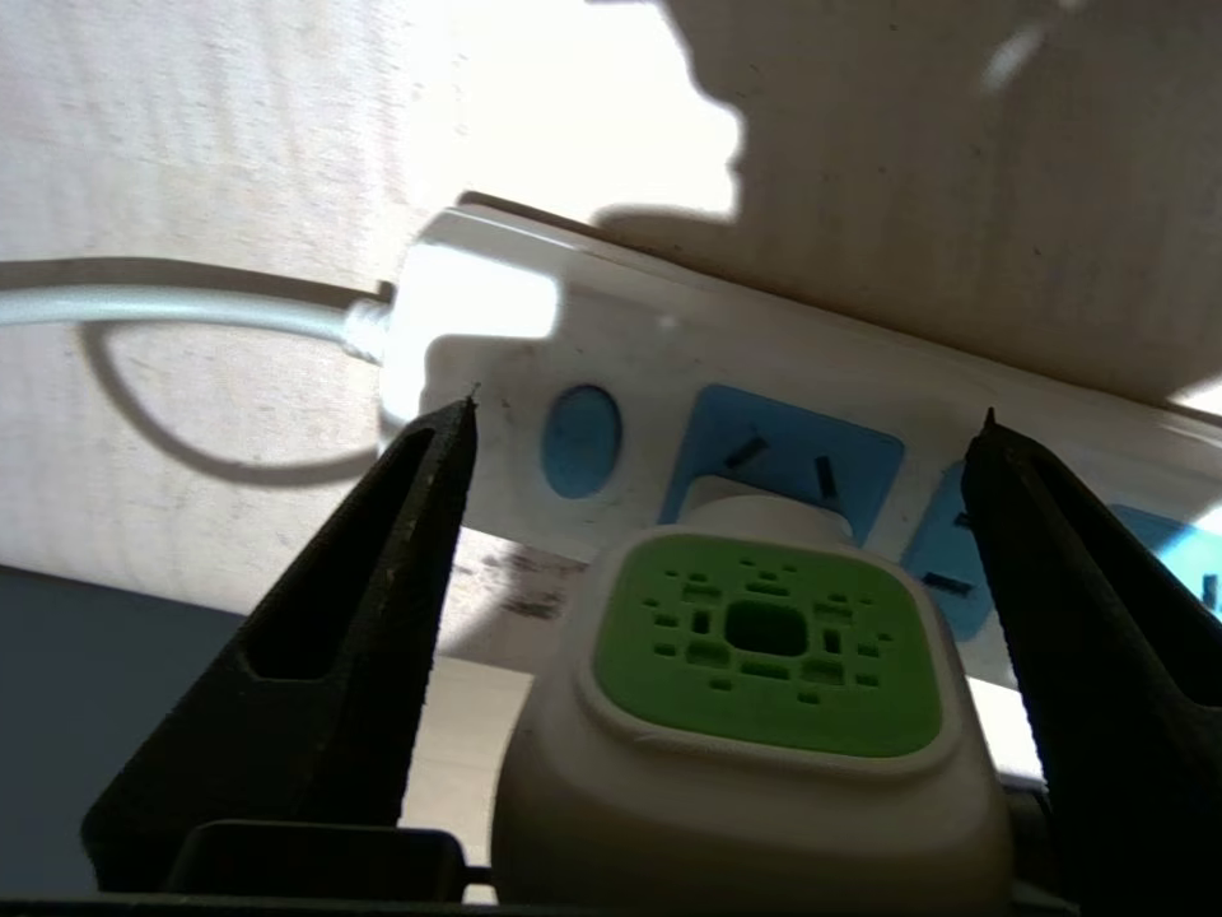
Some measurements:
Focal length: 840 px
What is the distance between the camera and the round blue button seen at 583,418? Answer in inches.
5.8 in.

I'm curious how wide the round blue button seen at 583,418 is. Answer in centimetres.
1.4 cm.

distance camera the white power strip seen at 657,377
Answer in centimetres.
14.1 cm.

